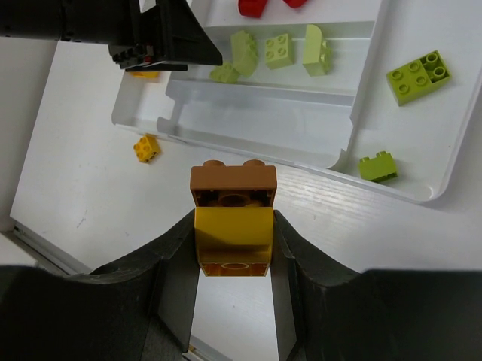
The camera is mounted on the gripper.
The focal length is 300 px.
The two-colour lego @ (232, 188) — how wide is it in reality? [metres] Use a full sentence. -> The breadth of the two-colour lego @ (232, 188) is about 0.031 metres.
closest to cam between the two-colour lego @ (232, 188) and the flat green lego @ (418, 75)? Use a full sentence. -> Of the two-colour lego @ (232, 188) and the flat green lego @ (418, 75), nearest the camera position is the two-colour lego.
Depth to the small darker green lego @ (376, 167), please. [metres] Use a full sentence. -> In camera coordinates, the small darker green lego @ (376, 167) has a depth of 0.275 metres.
